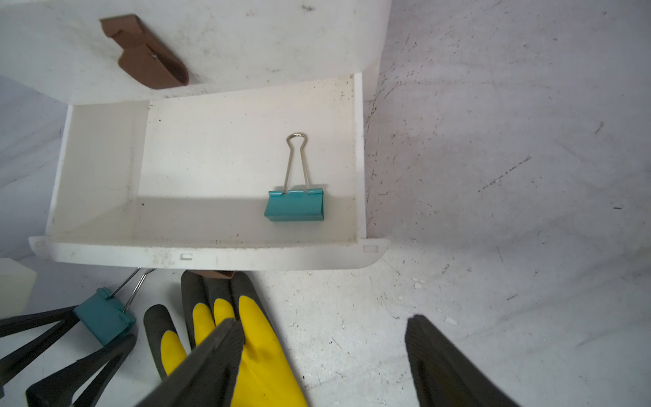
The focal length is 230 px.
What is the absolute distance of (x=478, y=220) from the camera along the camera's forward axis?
0.20 meters

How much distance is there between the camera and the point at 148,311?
8.08 inches

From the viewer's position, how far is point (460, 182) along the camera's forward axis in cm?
21.2

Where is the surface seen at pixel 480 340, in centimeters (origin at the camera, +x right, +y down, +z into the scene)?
(13.5, 11.1, 19.2)

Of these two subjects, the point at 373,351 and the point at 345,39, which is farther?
the point at 373,351

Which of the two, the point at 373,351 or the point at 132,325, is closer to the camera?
the point at 373,351

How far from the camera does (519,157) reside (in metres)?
0.21

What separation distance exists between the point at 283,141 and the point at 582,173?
0.27 m

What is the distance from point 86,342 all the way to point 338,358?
0.27 meters

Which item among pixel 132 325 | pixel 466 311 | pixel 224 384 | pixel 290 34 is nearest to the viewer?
pixel 224 384

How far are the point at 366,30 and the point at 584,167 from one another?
8.93 inches

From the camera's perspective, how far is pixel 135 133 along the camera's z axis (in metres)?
0.24

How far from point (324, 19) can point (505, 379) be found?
276 mm

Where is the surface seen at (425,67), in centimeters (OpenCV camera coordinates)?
(10.6, -12.4, 23.2)

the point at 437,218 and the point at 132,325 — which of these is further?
the point at 132,325

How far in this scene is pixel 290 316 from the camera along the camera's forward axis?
0.21 meters

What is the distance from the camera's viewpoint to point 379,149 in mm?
228

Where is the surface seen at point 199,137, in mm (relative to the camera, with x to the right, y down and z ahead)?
(-132, -61, 248)

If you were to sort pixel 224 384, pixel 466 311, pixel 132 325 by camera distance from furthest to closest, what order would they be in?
pixel 132 325
pixel 466 311
pixel 224 384

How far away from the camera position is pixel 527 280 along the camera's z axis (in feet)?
0.64

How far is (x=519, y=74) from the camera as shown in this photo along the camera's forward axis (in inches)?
8.61

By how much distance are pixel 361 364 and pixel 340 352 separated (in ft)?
0.07

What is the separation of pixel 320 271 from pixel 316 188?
75mm
